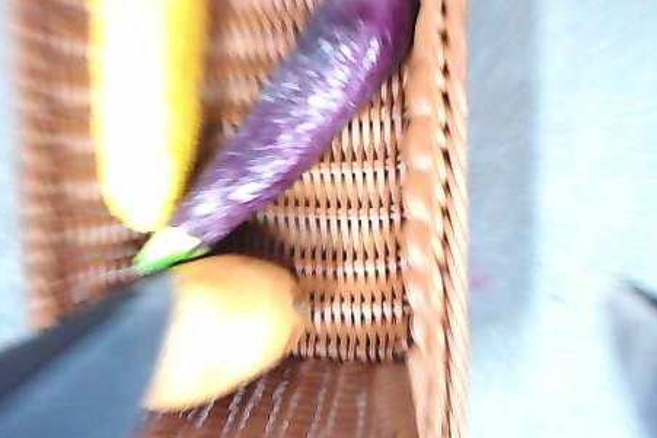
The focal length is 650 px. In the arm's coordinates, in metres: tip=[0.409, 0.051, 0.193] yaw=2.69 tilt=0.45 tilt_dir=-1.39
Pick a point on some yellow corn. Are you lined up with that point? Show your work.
Yellow corn: pixel (144, 60)
Spot straight below the gripper: (511, 221)
Offset right in the image: about -0.141 m
Offset up in the image: about 0.067 m
Image right, in the arm's axes = (cos(yaw), sin(yaw)) = (cos(2.69), sin(2.69)) = (-0.900, 0.436)
Image up, in the arm's axes = (-sin(yaw), cos(yaw)) = (-0.436, -0.900)
Move = offset right * image right + offset up * image up = -0.141 * (-0.900, 0.436) + 0.067 * (-0.436, -0.900) = (0.098, -0.122) m
New position = tip + move = (0.409, 0.051) + (0.098, -0.122) = (0.507, -0.071) m
Length of the move = sqrt(0.098^2 + (-0.122)^2) = 0.156 m
Lined up (within 0.02 m)? 0.156 >= 0.02, so no
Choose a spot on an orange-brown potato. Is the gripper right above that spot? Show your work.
Orange-brown potato: pixel (223, 328)
Spot straight below the gripper: (511, 221)
Offset right in the image: about -0.104 m
Offset up in the image: about -0.039 m
Image right, in the arm's axes = (cos(yaw), sin(yaw)) = (cos(2.69), sin(2.69)) = (-0.900, 0.436)
Image up, in the arm's axes = (-sin(yaw), cos(yaw)) = (-0.436, -0.900)
Move = offset right * image right + offset up * image up = -0.104 * (-0.900, 0.436) + (-0.039) * (-0.436, -0.900) = (0.111, -0.010) m
New position = tip + move = (0.409, 0.051) + (0.111, -0.010) = (0.520, 0.041) m
Length of the move = sqrt(0.111^2 + (-0.010)^2) = 0.111 m
Lined up (within 0.02 m)? 0.111 >= 0.02, so no
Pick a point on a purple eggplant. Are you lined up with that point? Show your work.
Purple eggplant: pixel (296, 111)
Spot straight below the gripper: (511, 221)
Offset right in the image: about -0.079 m
Offset up in the image: about 0.047 m
Image right, in the arm's axes = (cos(yaw), sin(yaw)) = (cos(2.69), sin(2.69)) = (-0.900, 0.436)
Image up, in the arm's axes = (-sin(yaw), cos(yaw)) = (-0.436, -0.900)
Move = offset right * image right + offset up * image up = -0.079 * (-0.900, 0.436) + 0.047 * (-0.436, -0.900) = (0.051, -0.077) m
New position = tip + move = (0.409, 0.051) + (0.051, -0.077) = (0.460, -0.026) m
Length of the move = sqrt(0.051^2 + (-0.077)^2) = 0.092 m
Lined up (within 0.02 m)? 0.092 >= 0.02, so no
